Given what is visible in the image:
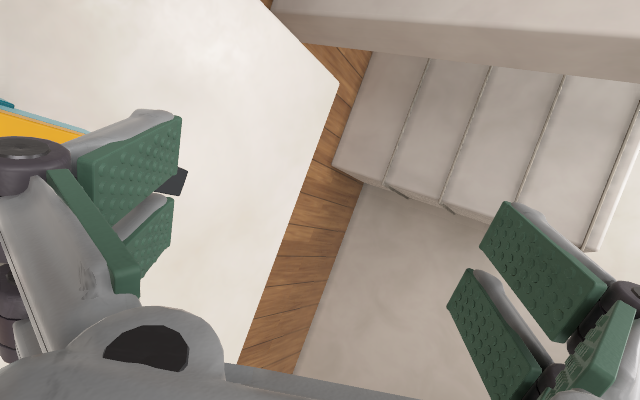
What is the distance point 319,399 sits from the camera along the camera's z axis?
4.0cm

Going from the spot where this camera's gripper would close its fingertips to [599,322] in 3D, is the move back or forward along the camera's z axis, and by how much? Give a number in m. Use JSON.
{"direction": "back", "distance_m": 0.056}

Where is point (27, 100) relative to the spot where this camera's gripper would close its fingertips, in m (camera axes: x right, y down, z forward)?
(-0.349, -0.126, 0.284)

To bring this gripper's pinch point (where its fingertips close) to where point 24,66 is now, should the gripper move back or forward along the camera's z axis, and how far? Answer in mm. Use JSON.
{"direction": "forward", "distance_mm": 272}

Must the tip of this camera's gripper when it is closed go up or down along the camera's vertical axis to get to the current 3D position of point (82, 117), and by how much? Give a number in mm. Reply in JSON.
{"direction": "up", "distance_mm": 118}

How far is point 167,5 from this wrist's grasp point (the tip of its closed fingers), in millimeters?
529

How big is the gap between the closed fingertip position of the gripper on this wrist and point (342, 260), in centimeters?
319.7

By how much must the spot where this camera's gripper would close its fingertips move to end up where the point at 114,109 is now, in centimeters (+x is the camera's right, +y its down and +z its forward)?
(-29.4, -13.6, 36.6)

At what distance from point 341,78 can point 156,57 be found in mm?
2033

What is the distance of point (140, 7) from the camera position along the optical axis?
1.575 feet

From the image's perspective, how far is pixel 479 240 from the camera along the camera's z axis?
9.004 ft

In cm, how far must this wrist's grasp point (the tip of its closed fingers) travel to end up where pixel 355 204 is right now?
316.9

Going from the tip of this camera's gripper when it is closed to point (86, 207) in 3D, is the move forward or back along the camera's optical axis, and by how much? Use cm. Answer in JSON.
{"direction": "back", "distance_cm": 7.1}

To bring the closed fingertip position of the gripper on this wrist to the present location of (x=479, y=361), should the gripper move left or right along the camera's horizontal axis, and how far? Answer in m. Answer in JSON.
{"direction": "right", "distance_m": 0.049}

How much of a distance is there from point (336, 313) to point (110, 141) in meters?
3.320

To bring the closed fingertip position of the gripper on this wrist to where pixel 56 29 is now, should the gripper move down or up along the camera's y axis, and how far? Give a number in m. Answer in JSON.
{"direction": "up", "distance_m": 0.210}

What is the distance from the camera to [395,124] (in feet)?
8.042

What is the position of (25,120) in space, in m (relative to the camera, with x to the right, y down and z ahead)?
(-0.218, -0.059, 0.259)

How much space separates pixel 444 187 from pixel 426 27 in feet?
3.656

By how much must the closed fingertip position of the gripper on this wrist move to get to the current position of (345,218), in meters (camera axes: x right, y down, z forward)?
(0.229, 0.161, 3.070)
